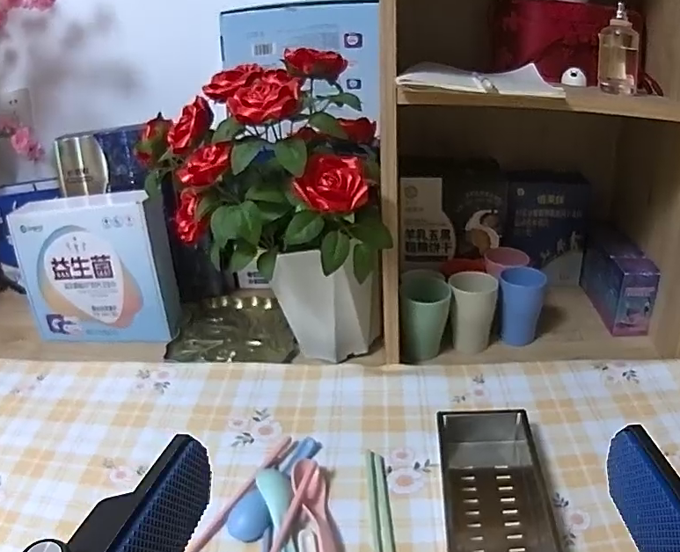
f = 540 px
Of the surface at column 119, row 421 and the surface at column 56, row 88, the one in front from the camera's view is the surface at column 119, row 421.
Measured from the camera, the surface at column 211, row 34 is 91.5 centimeters away.
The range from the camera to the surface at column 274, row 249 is 64.1 centimeters.
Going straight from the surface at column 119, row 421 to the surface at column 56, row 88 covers 74.2 centimeters.
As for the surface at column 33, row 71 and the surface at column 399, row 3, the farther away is the surface at column 33, row 71.
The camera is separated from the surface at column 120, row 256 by 79.0 centimeters.
